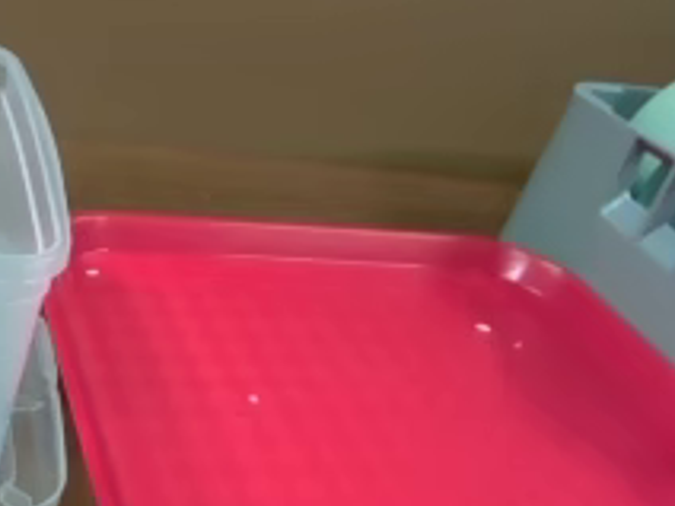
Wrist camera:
Q1. So how far away from us is the surface at (386,74) in this picture? [cm]
A1. 67.4 cm

Q2. So how far away from us is the surface at (55,103) in this picture? [cm]
A2. 59.8 cm

Q3. So how far away from us is the surface at (511,278) in this picture? [cm]
A3. 60.0 cm

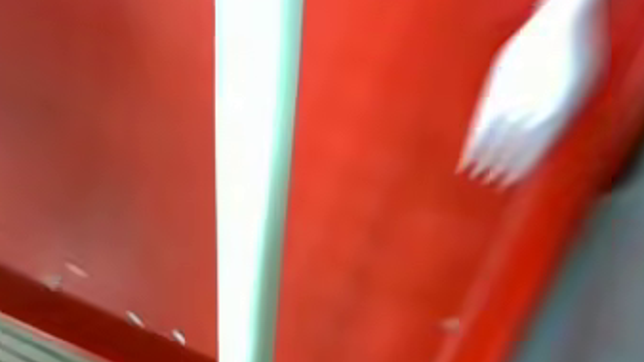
Q4. So how far away from us is the surface at (86,23) in this picture? [cm]
A4. 22.4 cm

Q5. So how far away from us is the surface at (342,0) in this picture? [cm]
A5. 21.4 cm

Q6. So how far away from us is the surface at (431,132) in this picture? [cm]
A6. 22.0 cm

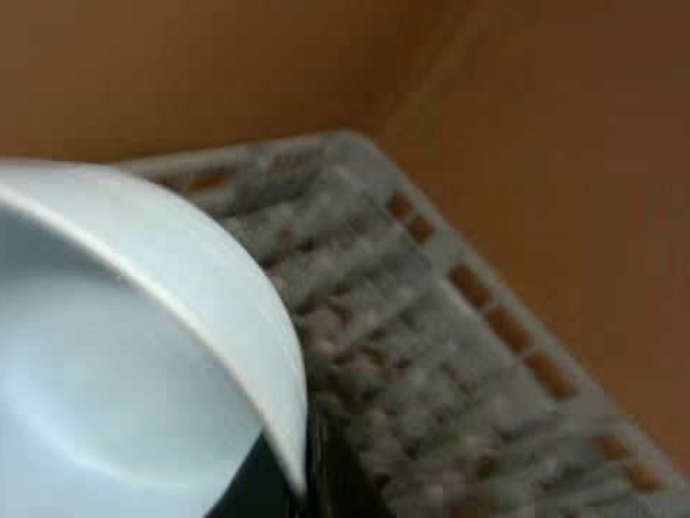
Q7. So how far away from us is the surface at (666,51) in this picture? [cm]
A7. 40.9 cm

Q8. So how far away from us is the surface at (503,104) in this picture? [cm]
A8. 49.5 cm

Q9. So how far away from us is the surface at (554,337) in this picture? [cm]
A9. 50.5 cm

